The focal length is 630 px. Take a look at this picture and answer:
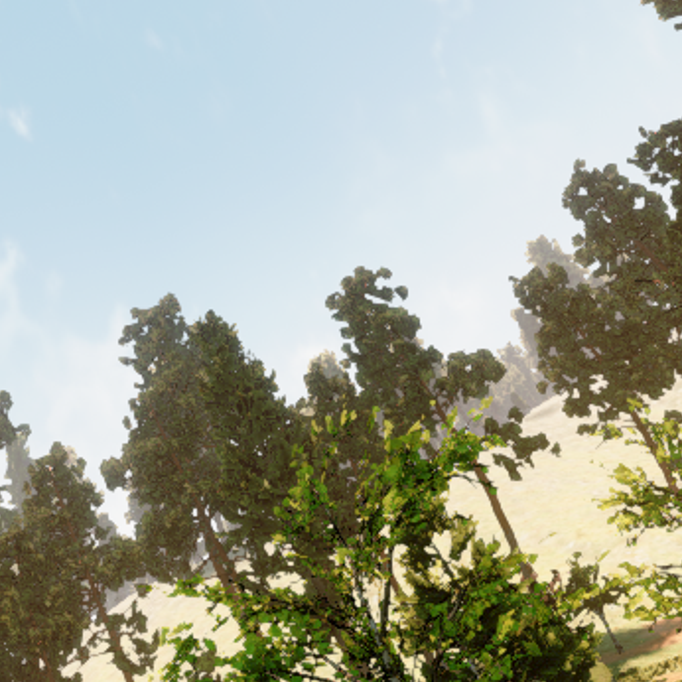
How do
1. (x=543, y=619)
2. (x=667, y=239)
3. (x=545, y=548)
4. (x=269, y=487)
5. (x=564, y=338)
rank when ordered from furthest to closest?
1. (x=545, y=548)
2. (x=564, y=338)
3. (x=269, y=487)
4. (x=667, y=239)
5. (x=543, y=619)

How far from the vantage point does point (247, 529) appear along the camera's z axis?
45.8 meters

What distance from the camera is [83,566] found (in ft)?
146

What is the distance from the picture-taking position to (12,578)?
4391cm

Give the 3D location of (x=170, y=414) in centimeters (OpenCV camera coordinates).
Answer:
(-1484, 639, 5227)

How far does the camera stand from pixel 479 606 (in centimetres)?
1792

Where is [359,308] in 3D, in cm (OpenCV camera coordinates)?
(100, -249, 5014)

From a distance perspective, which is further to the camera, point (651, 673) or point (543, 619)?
point (651, 673)

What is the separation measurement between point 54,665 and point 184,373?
28395 millimetres

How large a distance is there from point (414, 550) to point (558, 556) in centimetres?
3789

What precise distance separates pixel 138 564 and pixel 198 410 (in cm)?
1637

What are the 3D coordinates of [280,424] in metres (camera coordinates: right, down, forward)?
(-5.00, 6.52, 48.71)

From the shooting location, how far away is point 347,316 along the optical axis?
5131 cm

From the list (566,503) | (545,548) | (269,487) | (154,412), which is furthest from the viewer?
(566,503)

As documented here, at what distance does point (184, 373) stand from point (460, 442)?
49.1 meters

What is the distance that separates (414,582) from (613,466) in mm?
66499

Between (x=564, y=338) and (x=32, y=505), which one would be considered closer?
(x=564, y=338)

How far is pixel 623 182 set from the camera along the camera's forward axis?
53124mm

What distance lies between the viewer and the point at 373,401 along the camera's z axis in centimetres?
5084

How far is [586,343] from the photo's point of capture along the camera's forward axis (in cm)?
4621

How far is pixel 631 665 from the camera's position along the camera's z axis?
116 feet

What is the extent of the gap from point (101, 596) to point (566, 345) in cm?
4080
